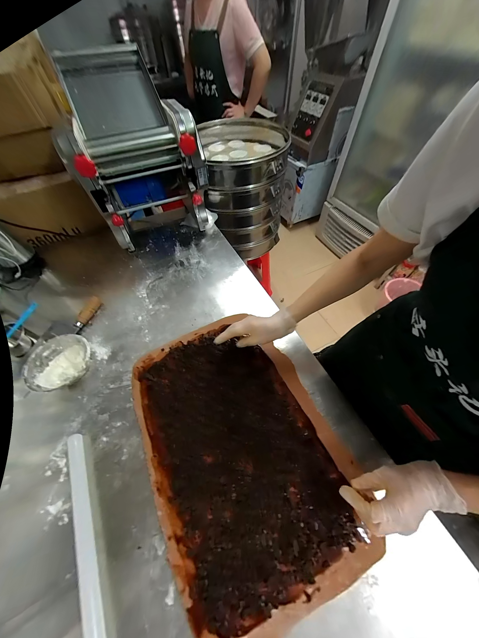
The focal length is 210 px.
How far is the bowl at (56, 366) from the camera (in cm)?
53.8
